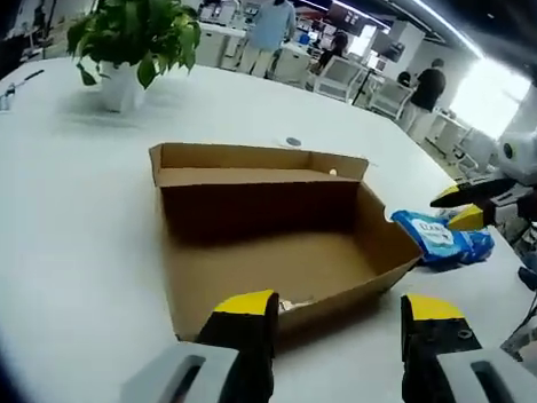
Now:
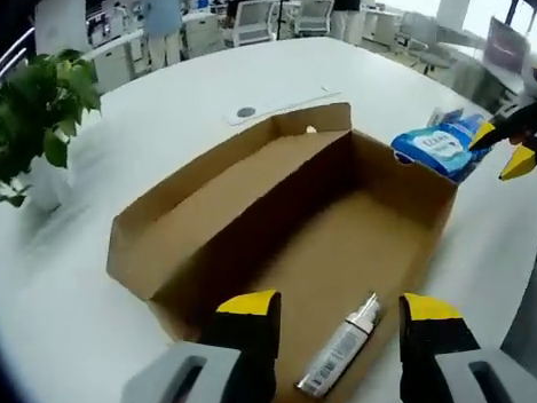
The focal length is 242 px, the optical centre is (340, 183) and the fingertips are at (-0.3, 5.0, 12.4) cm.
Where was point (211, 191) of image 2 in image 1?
[238, 170]
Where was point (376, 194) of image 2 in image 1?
[359, 240]
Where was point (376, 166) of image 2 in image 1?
[370, 221]
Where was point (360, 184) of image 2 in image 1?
[350, 229]
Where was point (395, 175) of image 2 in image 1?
[381, 230]
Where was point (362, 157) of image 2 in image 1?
[362, 211]
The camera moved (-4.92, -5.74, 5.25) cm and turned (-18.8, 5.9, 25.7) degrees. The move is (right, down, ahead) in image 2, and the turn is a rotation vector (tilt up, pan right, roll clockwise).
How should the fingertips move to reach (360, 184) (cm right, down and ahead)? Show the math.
Same point in image 1: (350, 229)
Lens distortion: small
Without the rotation = (350, 229) rotated by (18.8, -5.9, -25.7) degrees = (327, 148)
Disparity in y = 148 - 184 = -36 px
Pixels from centre = 148 - 183 = -35 px
Depth = (focal length * move down - pixels from centre * move ahead) / disparity = (242 * (-5.74) - (-35) * 5.25) / (-36) = (-1389.08 - (-183.75)) / (-36) = -1205.33 / (-36) = 33.5 cm
Right of the camera = (x - centre x) * depth / focal length = (360 - 340) * 33.5 / 242 = 2.8 cm
Down from the camera = (y - centre y) * depth / focal length = (184 - 183) * 33.5 / 242 = 0.1 cm
From the fingertips = (right, down, depth) - fingertips = (2.8, 0.1, 33.5) - (-0.3, 5.0, 12.4) = (3.1, -4.9, 21.1) cm
Would the fingertips close on that exact spot? no
